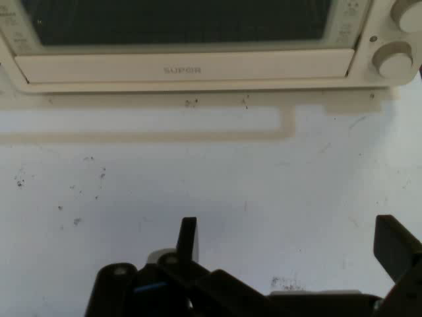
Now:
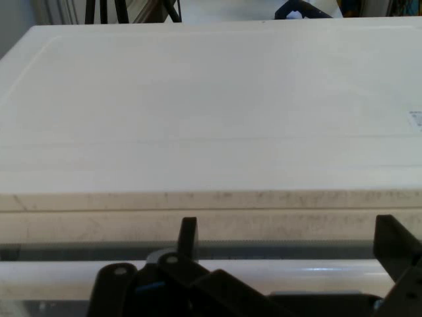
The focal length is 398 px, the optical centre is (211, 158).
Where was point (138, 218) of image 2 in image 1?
out of view
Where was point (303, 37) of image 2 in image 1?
out of view
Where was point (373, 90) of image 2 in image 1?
out of view
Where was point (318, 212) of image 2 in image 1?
out of view
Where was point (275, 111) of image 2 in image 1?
out of view
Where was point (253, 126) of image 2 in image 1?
out of view
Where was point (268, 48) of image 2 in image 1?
out of view
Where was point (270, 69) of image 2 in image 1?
out of view
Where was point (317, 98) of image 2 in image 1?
out of view
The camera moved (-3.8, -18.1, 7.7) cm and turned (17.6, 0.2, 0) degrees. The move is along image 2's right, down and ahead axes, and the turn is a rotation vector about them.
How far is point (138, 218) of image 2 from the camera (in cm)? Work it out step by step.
Match in image 1: out of view, so can't triangulate
Estimated depth ≈ 27.7 cm
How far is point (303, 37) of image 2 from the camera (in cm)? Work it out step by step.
Match in image 1: out of view, so can't triangulate
Estimated depth ≈ 46.0 cm
